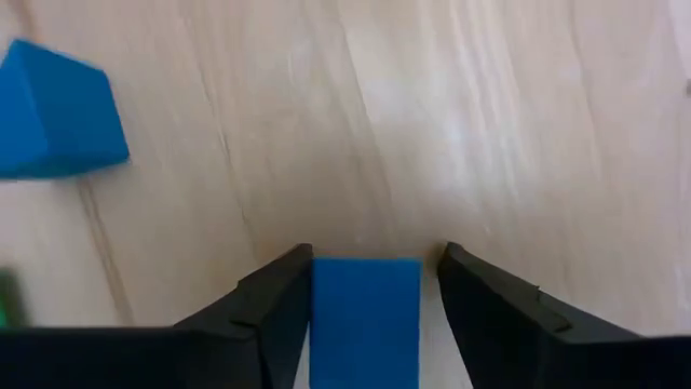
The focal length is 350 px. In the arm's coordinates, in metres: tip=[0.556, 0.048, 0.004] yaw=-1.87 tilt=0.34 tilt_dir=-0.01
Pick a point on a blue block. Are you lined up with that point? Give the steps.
Blue block: pixel (366, 314)
Going straight down, the gripper lands at: (379, 255)
Error right in the picture ~ -0.004 m
Error up in the picture ~ -0.012 m
Picture right, in the arm's axes = (cos(yaw), sin(yaw)) = (cos(-1.87), sin(-1.87)) = (-0.295, -0.956)
Picture up, in the arm's axes = (-sin(yaw), cos(yaw)) = (0.956, -0.295)
Move = error right * picture right + error up * picture up = -0.004 * (-0.295, -0.956) + (-0.012) * (0.956, -0.295) = (-0.010, 0.007) m
Target = tip + move = (0.556, 0.048) + (-0.010, 0.007) = (0.546, 0.055) m
Distance to move = sqrt((-0.010)**2 + 0.007**2) = 0.012 m
Lined up (within 0.02 m)? 0.012 < 0.02, so yes
